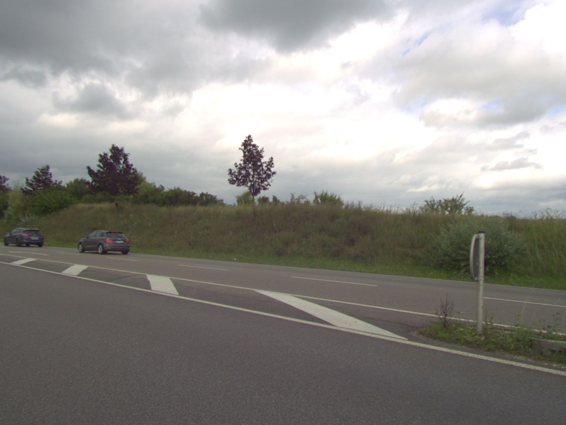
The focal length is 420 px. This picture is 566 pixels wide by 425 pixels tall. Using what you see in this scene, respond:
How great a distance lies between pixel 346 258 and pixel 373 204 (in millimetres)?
6510

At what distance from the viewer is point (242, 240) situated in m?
26.7

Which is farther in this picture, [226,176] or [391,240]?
[226,176]

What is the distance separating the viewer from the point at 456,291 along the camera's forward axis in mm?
10944

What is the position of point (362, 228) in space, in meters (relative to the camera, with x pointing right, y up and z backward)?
(4.26, -0.85, -22.58)

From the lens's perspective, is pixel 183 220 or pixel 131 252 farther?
pixel 183 220

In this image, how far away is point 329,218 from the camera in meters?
25.2

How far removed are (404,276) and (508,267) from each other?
13.9 feet

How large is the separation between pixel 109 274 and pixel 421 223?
49.9 ft

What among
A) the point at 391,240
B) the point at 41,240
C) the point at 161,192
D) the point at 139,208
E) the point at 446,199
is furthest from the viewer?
the point at 161,192

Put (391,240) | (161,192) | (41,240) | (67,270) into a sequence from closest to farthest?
1. (67,270)
2. (391,240)
3. (41,240)
4. (161,192)

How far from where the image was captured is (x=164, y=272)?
1400 centimetres

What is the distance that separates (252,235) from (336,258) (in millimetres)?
7373

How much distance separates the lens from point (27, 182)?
5594 centimetres

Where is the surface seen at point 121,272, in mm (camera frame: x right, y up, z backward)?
(-5262, -1891, -13541)

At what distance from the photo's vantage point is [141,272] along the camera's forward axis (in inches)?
532

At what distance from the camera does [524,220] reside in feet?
64.8

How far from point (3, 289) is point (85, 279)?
2131mm

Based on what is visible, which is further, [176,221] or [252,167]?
[176,221]

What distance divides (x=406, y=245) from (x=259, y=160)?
1284 centimetres

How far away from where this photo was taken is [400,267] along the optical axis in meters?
18.8

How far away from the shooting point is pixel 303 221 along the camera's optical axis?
86.4ft

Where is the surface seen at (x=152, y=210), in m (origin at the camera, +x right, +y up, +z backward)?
(-12.34, 0.16, -39.35)
